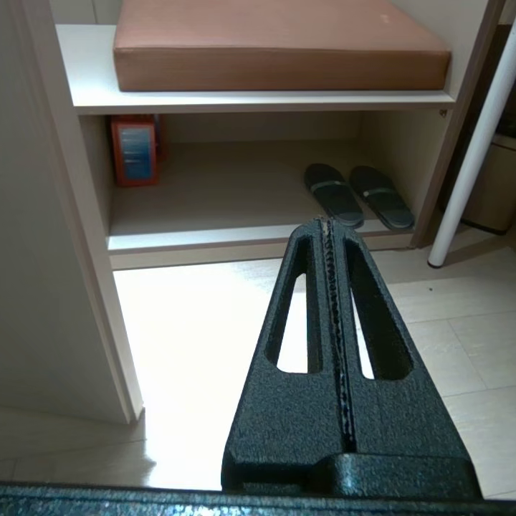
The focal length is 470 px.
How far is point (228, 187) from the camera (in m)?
1.29
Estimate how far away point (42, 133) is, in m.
0.46
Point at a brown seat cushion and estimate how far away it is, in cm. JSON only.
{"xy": [193, 44], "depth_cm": 87.4}
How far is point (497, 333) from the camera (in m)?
1.09
